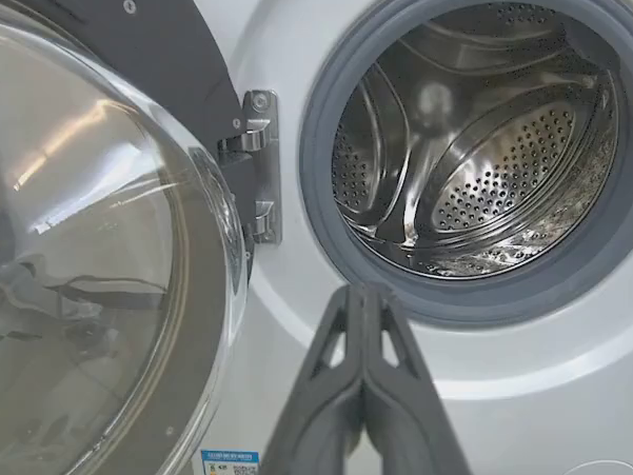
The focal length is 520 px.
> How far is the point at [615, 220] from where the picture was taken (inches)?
18.6in
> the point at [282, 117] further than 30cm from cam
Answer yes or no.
yes
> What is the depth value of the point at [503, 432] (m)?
0.556m
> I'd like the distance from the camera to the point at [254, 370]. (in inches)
21.6in
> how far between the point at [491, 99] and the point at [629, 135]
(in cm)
36.7cm
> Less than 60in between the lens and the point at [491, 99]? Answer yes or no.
yes
